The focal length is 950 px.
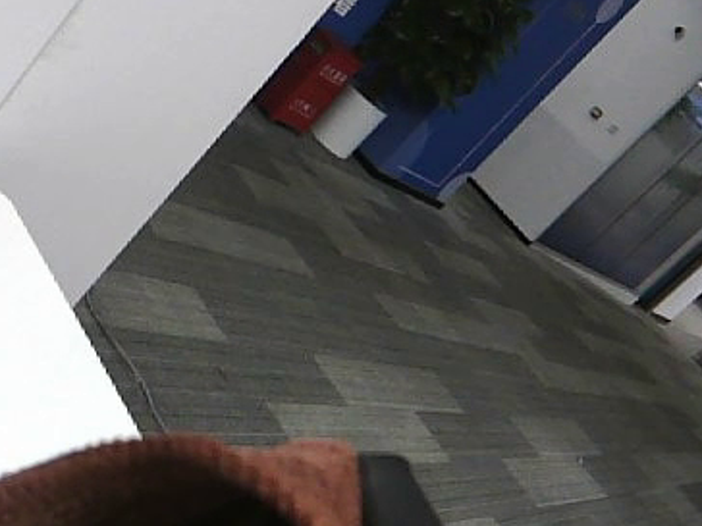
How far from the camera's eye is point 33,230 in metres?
1.397

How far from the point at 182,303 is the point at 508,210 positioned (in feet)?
17.114

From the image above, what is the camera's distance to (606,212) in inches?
308.27

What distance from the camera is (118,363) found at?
8.341 ft

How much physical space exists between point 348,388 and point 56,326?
242.6 centimetres

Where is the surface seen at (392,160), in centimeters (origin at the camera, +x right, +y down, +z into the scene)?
(27.5, -67.8, 631.8)

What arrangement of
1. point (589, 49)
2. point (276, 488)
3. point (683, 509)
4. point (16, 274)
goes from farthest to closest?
point (589, 49) > point (683, 509) > point (16, 274) > point (276, 488)

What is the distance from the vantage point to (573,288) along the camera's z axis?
25.415 ft

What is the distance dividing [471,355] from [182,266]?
77.85 inches

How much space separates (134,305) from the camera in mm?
2843

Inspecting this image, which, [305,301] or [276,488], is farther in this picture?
[305,301]

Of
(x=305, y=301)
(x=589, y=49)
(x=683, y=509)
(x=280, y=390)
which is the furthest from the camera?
(x=589, y=49)

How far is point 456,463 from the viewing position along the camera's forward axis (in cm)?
360.0

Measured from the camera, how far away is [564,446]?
15.321 ft

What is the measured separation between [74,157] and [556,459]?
3534mm

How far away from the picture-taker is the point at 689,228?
7.721m

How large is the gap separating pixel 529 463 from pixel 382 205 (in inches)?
85.01

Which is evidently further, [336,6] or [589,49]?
[589,49]

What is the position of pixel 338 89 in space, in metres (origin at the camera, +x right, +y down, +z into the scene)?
(-0.076, -1.046, 5.747)

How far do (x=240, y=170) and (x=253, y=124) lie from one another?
2.638ft

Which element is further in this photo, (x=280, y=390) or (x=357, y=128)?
(x=357, y=128)

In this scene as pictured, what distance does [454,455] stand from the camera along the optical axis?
11.974 feet

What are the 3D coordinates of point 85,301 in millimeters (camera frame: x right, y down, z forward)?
(-742, 108, 2661)
